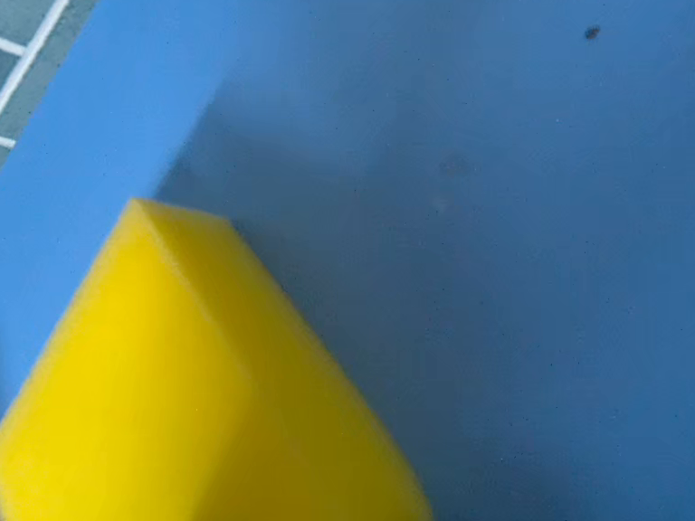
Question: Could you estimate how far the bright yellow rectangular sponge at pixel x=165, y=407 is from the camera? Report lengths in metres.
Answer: 0.098 metres

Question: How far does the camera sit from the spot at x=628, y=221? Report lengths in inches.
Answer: 3.5 inches

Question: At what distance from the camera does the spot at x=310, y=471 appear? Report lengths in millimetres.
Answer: 83 millimetres

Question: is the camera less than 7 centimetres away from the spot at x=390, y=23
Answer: No

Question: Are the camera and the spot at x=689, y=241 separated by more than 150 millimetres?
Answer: No

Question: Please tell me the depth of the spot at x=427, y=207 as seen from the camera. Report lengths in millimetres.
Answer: 107 millimetres

